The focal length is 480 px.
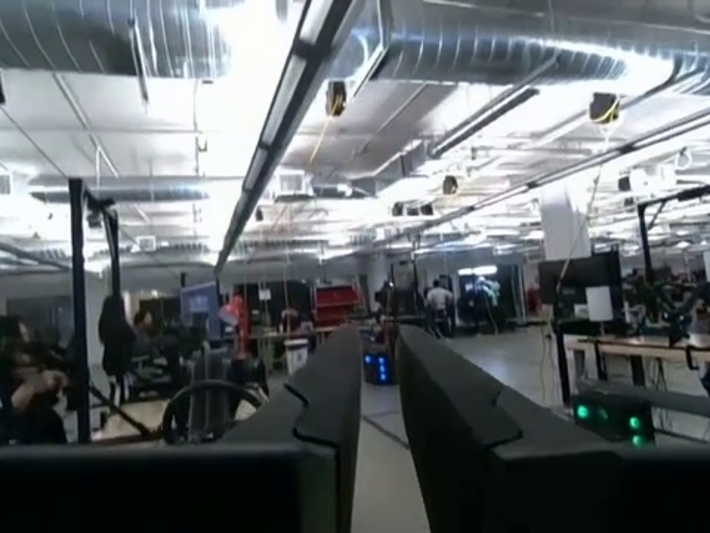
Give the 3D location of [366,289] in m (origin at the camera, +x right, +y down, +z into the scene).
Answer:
(0.137, 0.294, 6.222)

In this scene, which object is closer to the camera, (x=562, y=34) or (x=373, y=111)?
(x=562, y=34)

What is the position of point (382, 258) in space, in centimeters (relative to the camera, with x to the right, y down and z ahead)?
(34.9, -10.7, 626.7)

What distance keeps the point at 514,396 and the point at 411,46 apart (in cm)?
291.2

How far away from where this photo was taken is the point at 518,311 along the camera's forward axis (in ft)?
19.948

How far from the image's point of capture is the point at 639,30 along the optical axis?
3052 mm

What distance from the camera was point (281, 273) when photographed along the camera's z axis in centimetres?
600.7

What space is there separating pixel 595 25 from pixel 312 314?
13.929 feet

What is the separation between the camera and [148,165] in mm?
4687

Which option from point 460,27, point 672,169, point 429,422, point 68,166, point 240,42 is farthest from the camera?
point 672,169

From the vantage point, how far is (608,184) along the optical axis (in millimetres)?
5440

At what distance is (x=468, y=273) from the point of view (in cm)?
617.2

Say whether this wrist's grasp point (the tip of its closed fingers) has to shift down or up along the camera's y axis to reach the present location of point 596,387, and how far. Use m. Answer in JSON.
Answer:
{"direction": "down", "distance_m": 0.836}

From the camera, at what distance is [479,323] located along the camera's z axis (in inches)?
239.89

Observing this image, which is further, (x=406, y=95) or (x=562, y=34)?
(x=406, y=95)

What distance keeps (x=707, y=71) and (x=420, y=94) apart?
2014mm

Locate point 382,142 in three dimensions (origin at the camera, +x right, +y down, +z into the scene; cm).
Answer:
(28.4, -130.2, 506.3)

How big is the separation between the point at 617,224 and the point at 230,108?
13.976ft

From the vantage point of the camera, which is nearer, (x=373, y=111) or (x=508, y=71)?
(x=508, y=71)

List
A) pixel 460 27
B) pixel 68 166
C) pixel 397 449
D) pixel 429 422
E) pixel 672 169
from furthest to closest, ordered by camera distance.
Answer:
pixel 672 169 > pixel 68 166 > pixel 397 449 > pixel 460 27 > pixel 429 422

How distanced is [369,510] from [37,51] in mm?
3092

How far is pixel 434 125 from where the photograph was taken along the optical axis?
4.735 m

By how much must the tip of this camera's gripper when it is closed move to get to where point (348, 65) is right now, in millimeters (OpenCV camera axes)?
(-46, -1150, 2589)

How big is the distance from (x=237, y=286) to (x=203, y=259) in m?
0.521

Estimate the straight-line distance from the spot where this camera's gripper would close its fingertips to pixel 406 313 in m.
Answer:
6.162

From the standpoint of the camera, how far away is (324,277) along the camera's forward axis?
20.162 ft

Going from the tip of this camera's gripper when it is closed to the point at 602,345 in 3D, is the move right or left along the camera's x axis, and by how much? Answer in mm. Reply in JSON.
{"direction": "right", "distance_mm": 1759}
